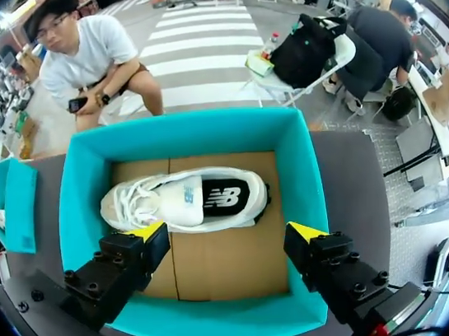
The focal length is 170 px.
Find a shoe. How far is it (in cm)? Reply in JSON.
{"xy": [208, 199], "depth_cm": 26.6}
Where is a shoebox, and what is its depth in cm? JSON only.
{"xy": [226, 288], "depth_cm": 25.2}
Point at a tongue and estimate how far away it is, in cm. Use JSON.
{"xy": [180, 207], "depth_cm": 21.2}
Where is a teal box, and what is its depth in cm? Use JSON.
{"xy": [180, 132], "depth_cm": 24.7}
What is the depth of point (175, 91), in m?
1.378
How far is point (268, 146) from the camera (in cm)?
31.9
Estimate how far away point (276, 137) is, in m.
0.285
